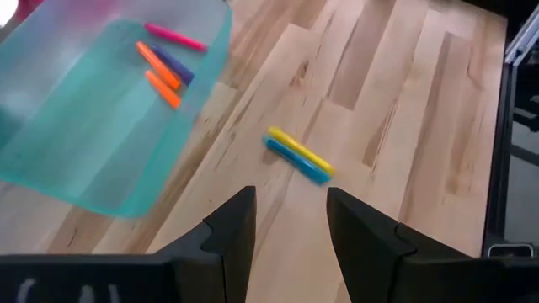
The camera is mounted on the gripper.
Query: What is the up/down distance the TCP must travel in the tool frame to align with the pink marker at 167,34? Answer in a sentence.
Result: In the gripper frame, the vertical correction needed to align with the pink marker at 167,34 is 3.2 inches up.
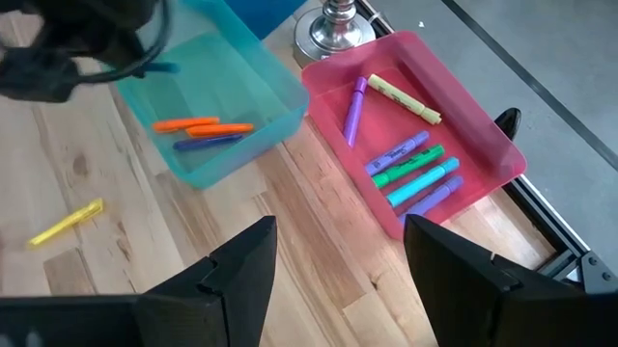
Query: What is the up/down distance the TCP must travel in the tool frame to align with the pink plastic bin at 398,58? Answer in a sentence.
Result: In the gripper frame, the vertical correction needed to align with the pink plastic bin is 2.1 inches up.
